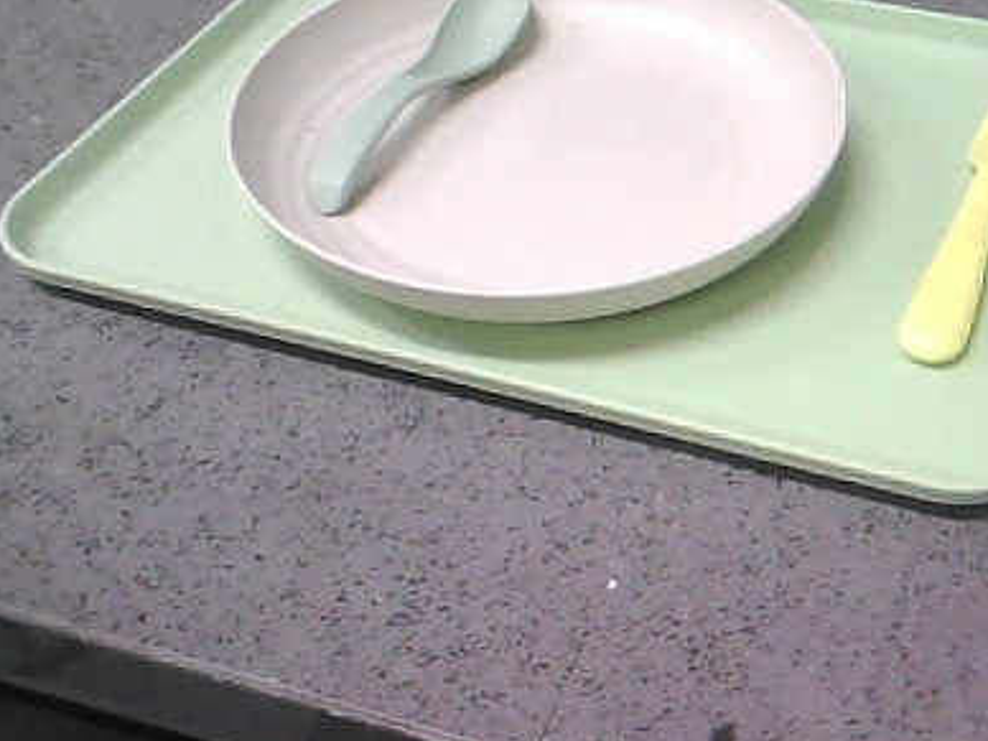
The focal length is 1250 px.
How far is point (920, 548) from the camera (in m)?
0.36
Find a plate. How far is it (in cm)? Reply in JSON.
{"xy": [663, 120], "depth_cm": 49.4}
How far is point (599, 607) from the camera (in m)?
0.35
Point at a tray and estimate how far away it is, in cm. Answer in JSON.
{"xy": [775, 362], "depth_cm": 41.0}
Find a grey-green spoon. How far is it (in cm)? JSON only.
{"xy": [479, 24], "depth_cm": 51.3}
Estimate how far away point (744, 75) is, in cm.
50.2
